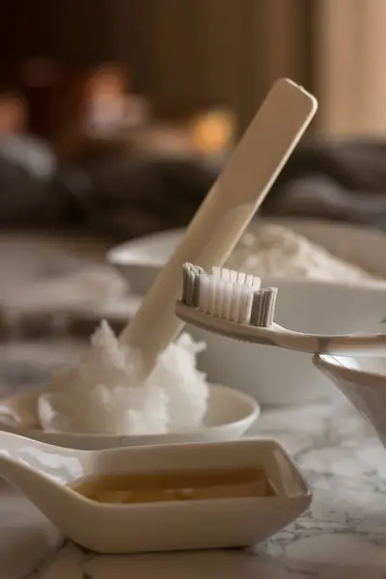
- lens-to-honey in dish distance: 0.429 m
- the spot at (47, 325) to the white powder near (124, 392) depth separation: 0.213 m
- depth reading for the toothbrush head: 0.427 m
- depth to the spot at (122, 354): 0.485 m
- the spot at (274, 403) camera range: 0.547 m
